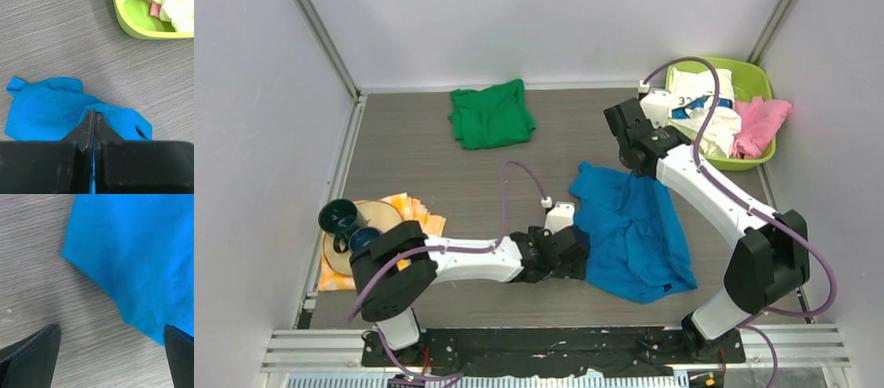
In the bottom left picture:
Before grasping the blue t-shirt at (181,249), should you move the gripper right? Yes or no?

yes

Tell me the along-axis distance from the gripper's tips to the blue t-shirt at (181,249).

1.9 inches or so.

